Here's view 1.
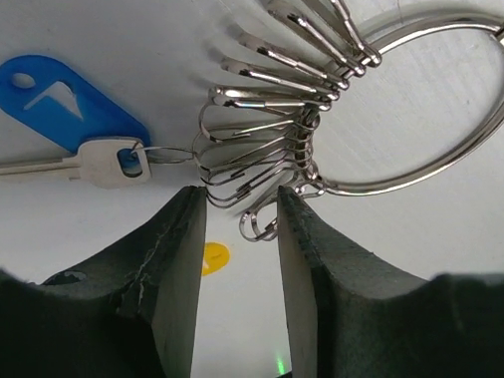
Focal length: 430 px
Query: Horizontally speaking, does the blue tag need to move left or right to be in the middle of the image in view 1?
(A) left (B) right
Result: (B) right
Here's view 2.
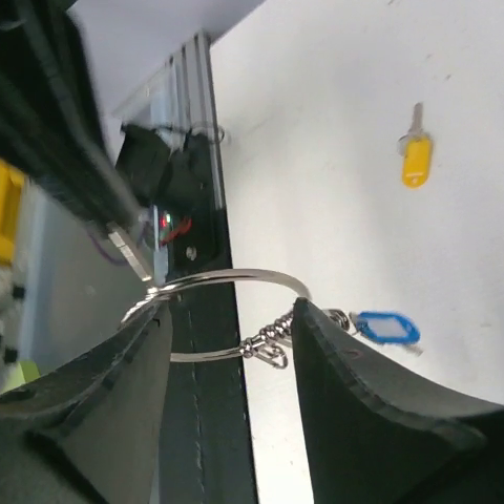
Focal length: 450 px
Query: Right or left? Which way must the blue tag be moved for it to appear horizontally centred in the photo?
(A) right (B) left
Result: (B) left
